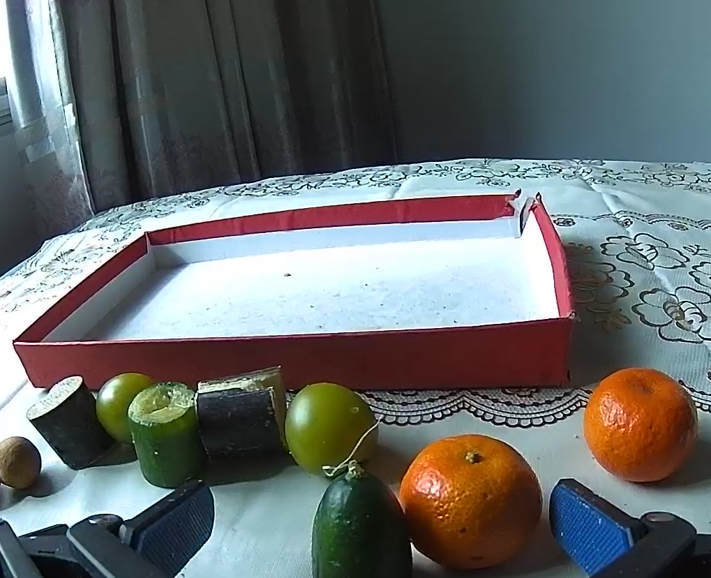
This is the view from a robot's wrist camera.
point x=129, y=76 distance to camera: 75.8 cm
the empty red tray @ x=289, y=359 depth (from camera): 23.0 cm
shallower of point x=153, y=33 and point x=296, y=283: Point x=296, y=283
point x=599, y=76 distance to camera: 100.2 cm
